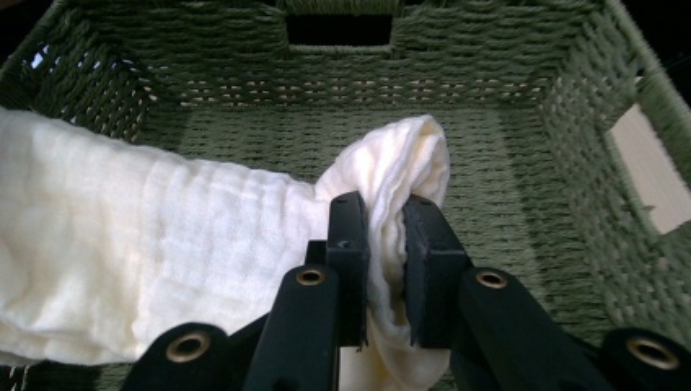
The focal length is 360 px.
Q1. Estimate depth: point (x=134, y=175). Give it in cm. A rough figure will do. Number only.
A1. 10

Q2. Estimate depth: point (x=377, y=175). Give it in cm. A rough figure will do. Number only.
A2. 9

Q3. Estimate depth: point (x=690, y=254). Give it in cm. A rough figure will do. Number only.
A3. 18

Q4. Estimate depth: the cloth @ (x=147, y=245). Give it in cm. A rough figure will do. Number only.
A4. 9

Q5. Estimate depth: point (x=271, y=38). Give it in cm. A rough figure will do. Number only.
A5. 27

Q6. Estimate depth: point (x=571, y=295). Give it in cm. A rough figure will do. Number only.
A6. 25

